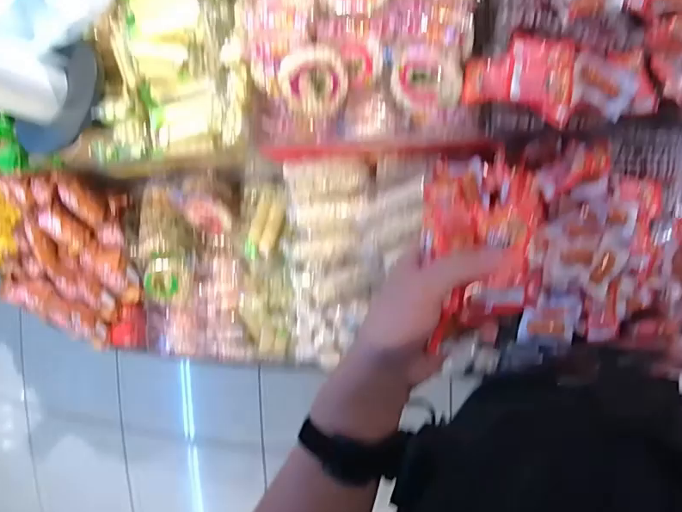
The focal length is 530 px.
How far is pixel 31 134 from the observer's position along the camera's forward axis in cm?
66.4

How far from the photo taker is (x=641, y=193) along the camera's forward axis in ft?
1.808

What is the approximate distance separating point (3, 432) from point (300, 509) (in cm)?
225.6

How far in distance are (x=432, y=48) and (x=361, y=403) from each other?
1.240 feet

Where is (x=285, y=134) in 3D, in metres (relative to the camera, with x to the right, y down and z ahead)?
(-0.071, -0.147, 0.637)

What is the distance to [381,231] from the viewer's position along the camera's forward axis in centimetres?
63.7

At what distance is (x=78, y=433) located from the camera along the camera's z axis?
1.799 m

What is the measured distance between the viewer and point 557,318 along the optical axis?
602 mm

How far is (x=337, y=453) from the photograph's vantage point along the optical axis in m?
0.358

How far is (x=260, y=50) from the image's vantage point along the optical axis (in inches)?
22.49

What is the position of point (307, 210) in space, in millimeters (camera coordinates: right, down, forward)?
(-45, -60, 709)

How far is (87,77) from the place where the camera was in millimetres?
634

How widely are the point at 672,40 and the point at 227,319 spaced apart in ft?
2.424

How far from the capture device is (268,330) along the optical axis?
0.810 m

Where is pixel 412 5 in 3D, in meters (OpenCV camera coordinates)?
(0.070, -0.273, 0.530)
